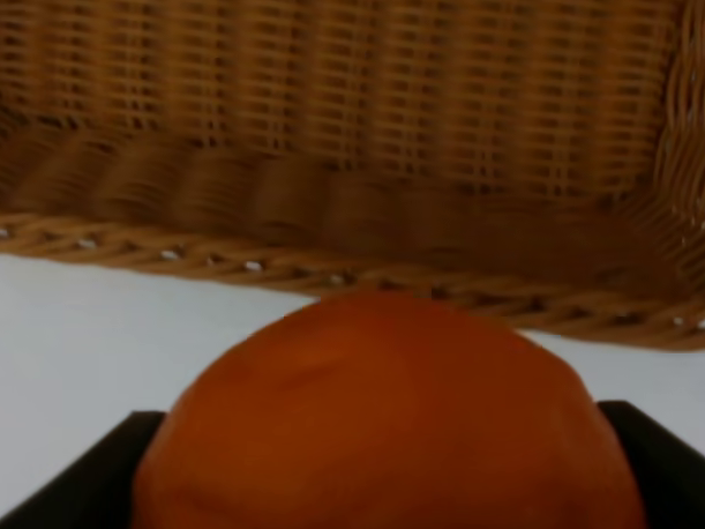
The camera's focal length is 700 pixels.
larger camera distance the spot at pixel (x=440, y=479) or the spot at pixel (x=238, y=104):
spot at pixel (x=238, y=104)
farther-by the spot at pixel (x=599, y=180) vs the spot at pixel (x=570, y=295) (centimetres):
5
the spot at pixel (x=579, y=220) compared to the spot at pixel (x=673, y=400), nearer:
spot at pixel (x=579, y=220)
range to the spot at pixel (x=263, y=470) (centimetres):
8
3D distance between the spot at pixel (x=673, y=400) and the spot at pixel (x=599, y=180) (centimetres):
10
